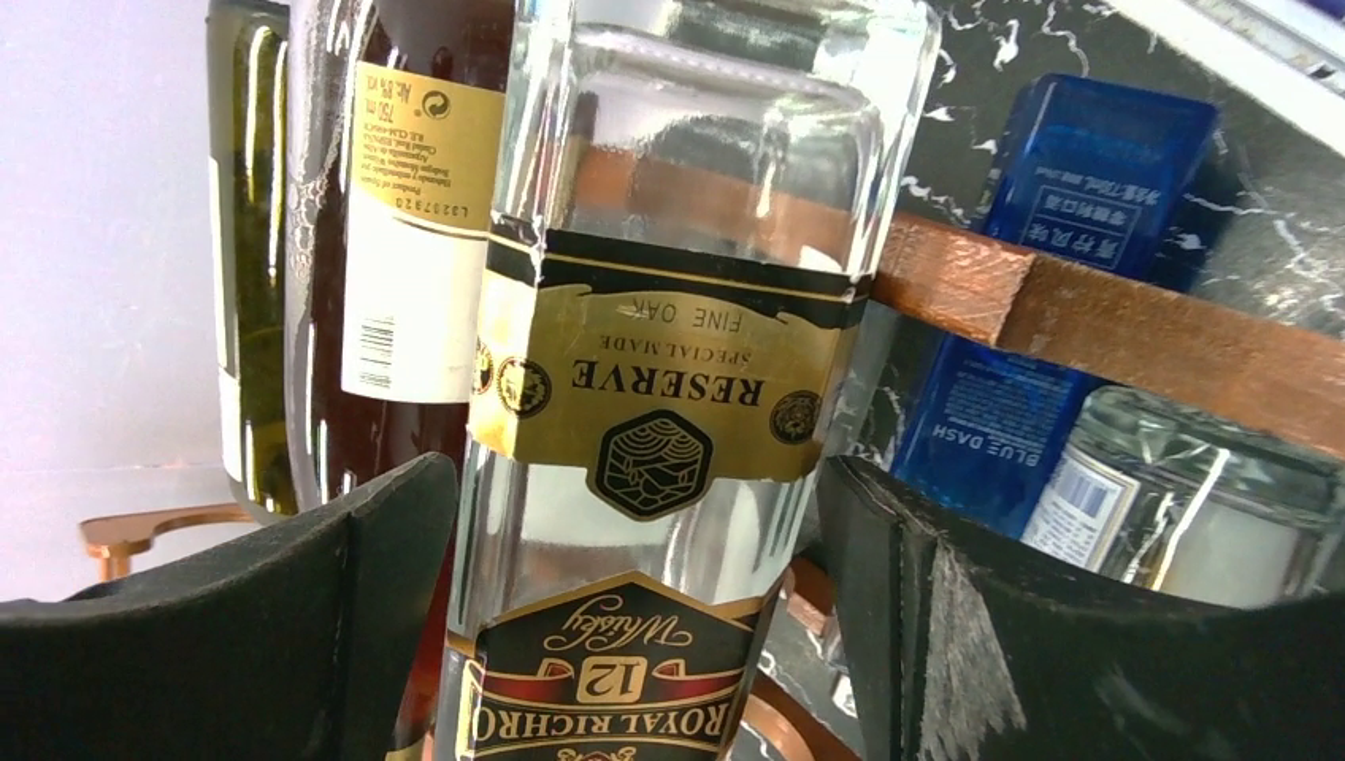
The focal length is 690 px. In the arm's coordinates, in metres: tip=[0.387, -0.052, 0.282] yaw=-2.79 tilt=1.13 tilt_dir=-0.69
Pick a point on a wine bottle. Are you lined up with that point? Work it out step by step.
Wine bottle: at (398, 70)
Going straight down, the gripper lands at: (983, 435)
Gap right in the image ≈ -0.036 m
Gap up in the image ≈ 0.088 m
Image right, in the arm's axes = (cos(yaw), sin(yaw)) = (cos(-2.79), sin(-2.79)) = (-0.939, -0.344)
Image up, in the arm's axes = (-sin(yaw), cos(yaw)) = (0.344, -0.939)
Move = gap right * image right + gap up * image up = -0.036 * (-0.939, -0.344) + 0.088 * (0.344, -0.939) = (0.064, -0.070) m
New position = tip + move = (0.387, -0.052) + (0.064, -0.070) = (0.451, -0.122) m
Length of the move = sqrt(0.064^2 + (-0.070)^2) = 0.095 m
Lined up (within 0.02 m)? 0.095 >= 0.02, so no
